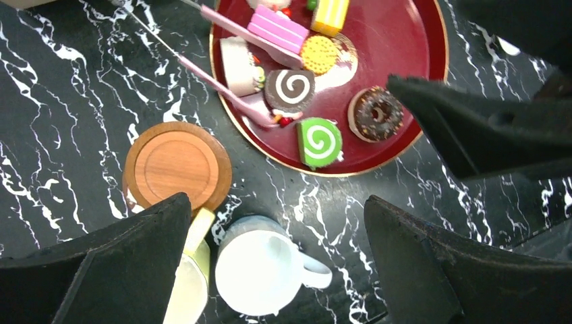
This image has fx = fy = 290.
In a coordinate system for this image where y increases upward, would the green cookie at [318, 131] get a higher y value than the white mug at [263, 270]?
yes
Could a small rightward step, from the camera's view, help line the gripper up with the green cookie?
yes
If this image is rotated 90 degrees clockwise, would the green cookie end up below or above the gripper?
below
